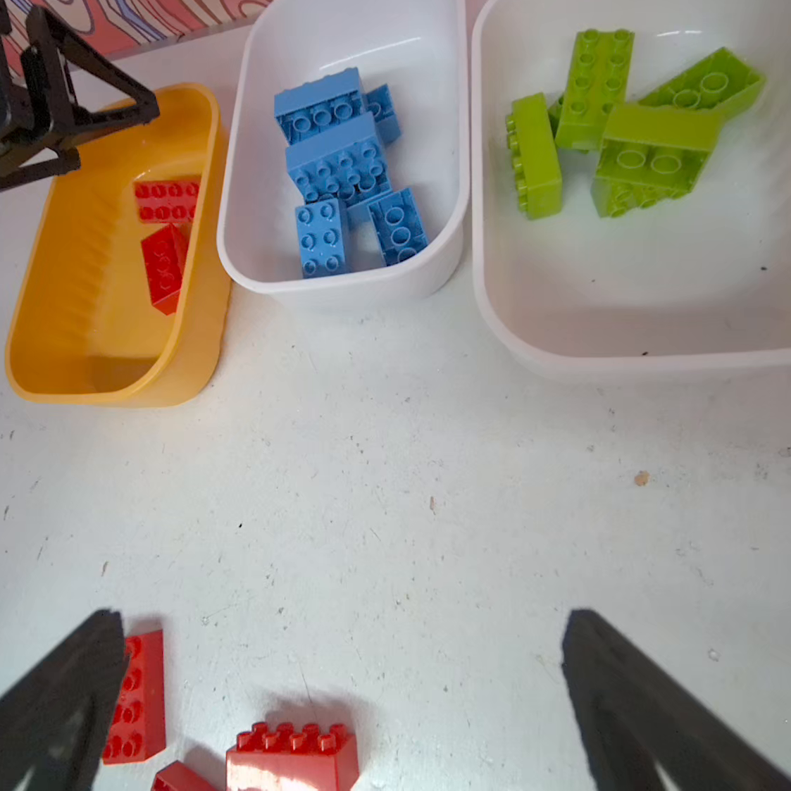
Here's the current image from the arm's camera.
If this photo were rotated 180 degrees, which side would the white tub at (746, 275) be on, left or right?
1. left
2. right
1.
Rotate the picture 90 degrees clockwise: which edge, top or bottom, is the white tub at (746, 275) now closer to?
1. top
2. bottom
2.
